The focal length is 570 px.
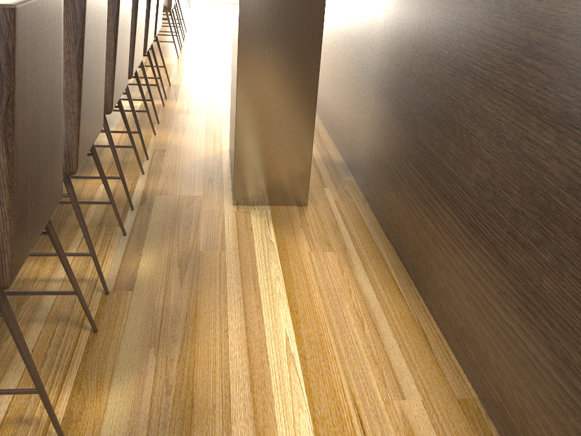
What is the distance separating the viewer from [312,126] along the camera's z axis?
7.47ft

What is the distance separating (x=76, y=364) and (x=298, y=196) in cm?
119

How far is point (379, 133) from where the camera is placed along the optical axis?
234 cm

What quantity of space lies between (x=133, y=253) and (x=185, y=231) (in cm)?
24

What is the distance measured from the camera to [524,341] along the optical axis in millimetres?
1262

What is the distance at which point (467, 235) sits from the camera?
1533 millimetres

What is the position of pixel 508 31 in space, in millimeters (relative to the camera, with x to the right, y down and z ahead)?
(503, -431, 1321)

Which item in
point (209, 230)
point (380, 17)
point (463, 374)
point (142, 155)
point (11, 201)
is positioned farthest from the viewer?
point (142, 155)

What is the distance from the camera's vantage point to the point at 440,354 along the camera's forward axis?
1.62 meters

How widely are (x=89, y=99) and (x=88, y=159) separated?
1187 millimetres

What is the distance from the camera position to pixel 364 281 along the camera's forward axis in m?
1.93

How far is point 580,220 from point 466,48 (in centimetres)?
66

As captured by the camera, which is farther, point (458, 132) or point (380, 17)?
point (380, 17)

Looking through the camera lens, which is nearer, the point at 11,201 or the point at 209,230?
the point at 11,201

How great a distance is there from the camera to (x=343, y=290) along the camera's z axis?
187 cm

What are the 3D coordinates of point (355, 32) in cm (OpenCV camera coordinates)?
(31, -90, 274)

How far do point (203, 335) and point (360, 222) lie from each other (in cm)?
93

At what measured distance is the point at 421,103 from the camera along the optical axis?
186cm

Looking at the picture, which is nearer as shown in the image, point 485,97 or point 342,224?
point 485,97

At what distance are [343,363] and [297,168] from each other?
99cm

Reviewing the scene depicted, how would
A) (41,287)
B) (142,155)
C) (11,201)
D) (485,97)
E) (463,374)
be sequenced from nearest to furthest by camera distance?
(11,201)
(485,97)
(463,374)
(41,287)
(142,155)

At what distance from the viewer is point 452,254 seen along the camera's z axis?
1626mm

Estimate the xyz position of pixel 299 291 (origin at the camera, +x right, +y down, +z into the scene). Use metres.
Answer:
(0.03, 0.23, 1.85)
